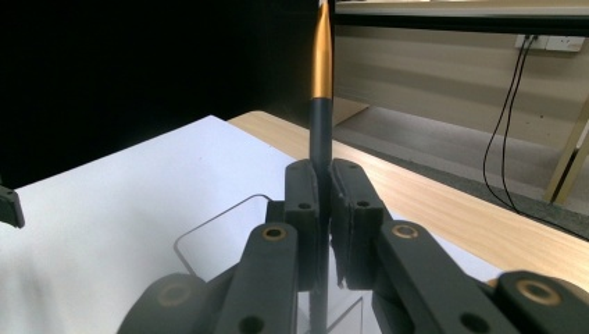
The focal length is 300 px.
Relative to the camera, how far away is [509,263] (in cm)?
26.6

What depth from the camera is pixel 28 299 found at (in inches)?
10.36

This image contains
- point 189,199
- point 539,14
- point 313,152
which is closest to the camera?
point 313,152

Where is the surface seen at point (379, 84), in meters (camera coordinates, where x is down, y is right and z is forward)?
(-0.407, 0.426, 1.494)

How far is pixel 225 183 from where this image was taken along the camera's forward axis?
384mm

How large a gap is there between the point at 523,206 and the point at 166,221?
4.469 feet

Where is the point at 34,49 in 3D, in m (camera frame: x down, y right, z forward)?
(-0.219, -0.487, 0.562)

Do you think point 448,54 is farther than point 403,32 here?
No

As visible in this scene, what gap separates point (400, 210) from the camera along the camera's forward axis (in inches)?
13.24

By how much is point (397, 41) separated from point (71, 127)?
1.255 metres

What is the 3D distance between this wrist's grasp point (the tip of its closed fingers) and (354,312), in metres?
0.070

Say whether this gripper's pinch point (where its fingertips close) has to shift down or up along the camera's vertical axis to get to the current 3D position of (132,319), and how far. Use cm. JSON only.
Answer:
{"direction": "down", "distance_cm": 1.7}

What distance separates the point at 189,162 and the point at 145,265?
0.184m

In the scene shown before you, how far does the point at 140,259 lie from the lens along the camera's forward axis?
0.289 metres

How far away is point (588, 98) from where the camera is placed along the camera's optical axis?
0.968 meters

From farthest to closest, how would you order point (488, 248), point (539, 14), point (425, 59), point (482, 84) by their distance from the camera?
1. point (425, 59)
2. point (482, 84)
3. point (539, 14)
4. point (488, 248)

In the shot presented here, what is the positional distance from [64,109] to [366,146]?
1.395 metres

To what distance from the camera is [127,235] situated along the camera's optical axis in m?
0.319

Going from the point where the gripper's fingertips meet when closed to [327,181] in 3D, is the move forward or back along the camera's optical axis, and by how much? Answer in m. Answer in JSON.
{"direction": "back", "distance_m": 0.025}

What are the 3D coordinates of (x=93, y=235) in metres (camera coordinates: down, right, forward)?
(0.075, -0.216, 0.324)

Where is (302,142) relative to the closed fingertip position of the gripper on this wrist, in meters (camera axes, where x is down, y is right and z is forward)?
(-0.045, 0.005, 0.385)

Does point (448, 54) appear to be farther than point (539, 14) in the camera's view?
Yes

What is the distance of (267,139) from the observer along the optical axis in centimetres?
51.7

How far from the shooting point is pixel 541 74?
1020 millimetres

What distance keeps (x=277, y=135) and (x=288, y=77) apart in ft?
2.041

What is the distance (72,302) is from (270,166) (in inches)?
9.72
